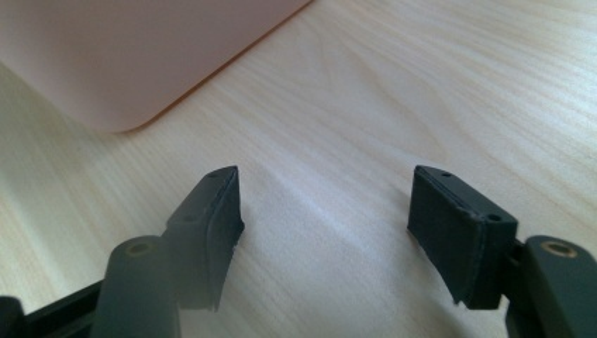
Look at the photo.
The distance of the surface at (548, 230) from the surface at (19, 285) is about 183 millimeters.
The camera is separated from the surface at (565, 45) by 143 millimeters.
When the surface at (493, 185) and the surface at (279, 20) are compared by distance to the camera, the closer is the surface at (493, 185).
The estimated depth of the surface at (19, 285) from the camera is 105 millimeters.
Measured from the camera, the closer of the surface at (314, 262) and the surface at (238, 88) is the surface at (314, 262).
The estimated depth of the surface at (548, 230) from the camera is 104 millimeters.
